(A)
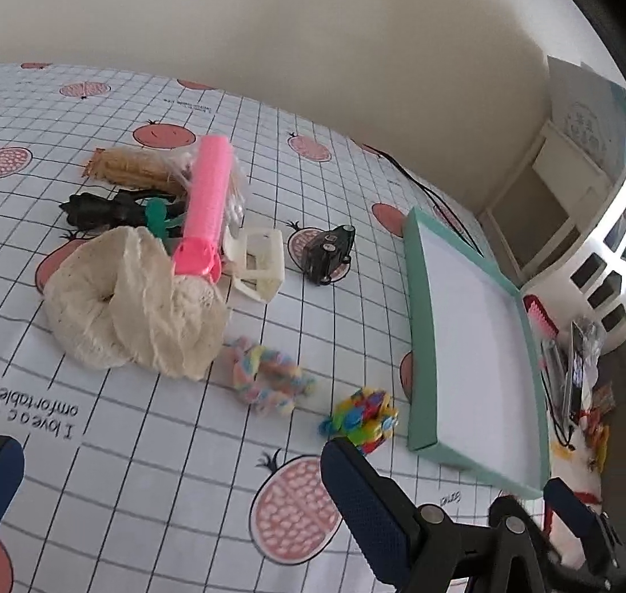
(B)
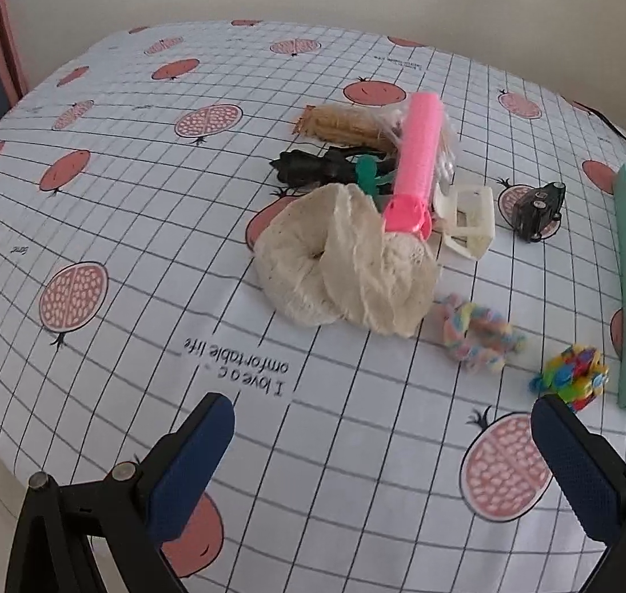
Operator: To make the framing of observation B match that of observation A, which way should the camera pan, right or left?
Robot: right
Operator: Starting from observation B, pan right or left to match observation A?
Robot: right
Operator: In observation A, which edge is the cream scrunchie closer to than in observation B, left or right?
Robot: left
